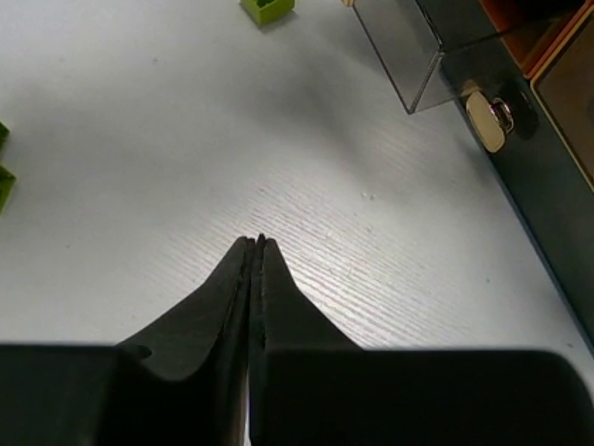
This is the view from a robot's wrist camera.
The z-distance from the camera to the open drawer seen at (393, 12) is 26.8 centimeters.
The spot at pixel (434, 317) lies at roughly 35.6 centimeters from the camera.
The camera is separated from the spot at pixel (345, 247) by 36.7 centimeters.
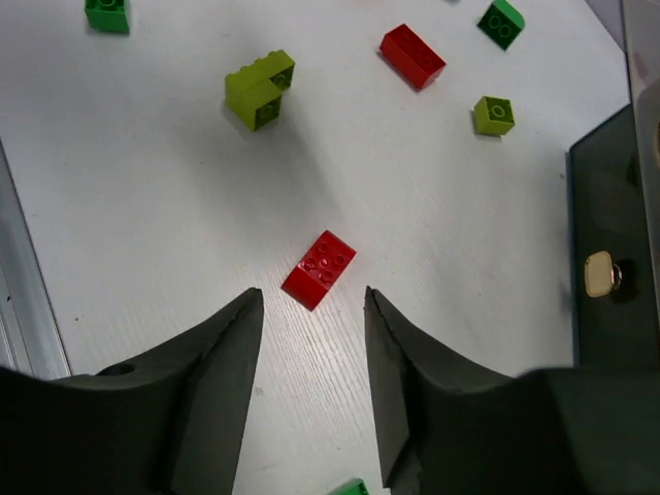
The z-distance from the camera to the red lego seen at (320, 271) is 31.0 centimeters.
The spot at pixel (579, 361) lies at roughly 35.9 centimeters from the camera.
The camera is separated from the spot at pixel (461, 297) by 35.3 centimeters.
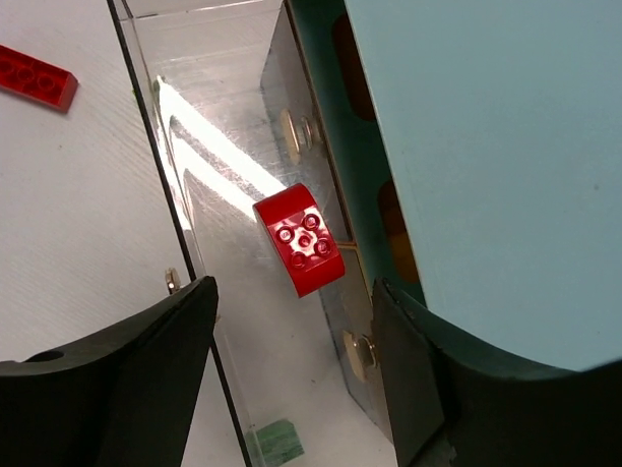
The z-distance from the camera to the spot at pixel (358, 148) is 25.6 centimeters.
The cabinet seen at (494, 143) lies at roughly 19.4 centimeters from the camera.
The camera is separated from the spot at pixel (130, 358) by 7.9 centimeters.
